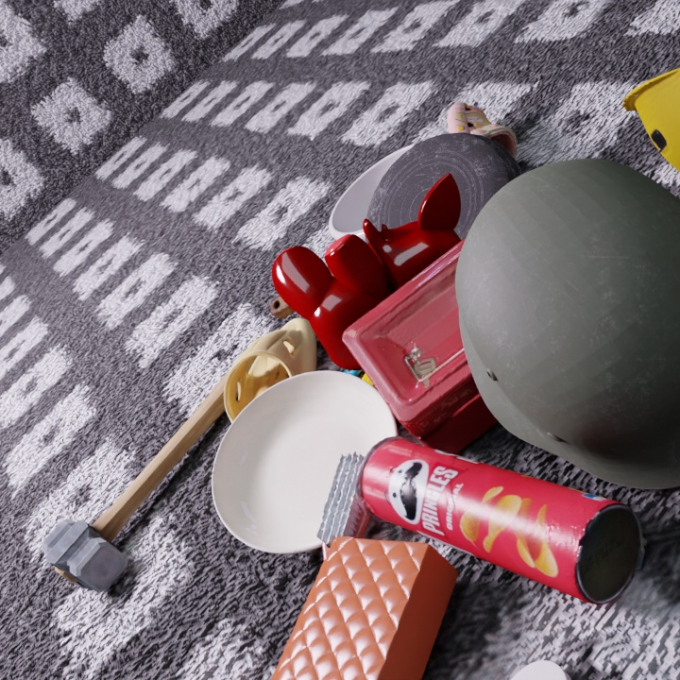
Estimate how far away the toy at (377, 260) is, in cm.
84.4
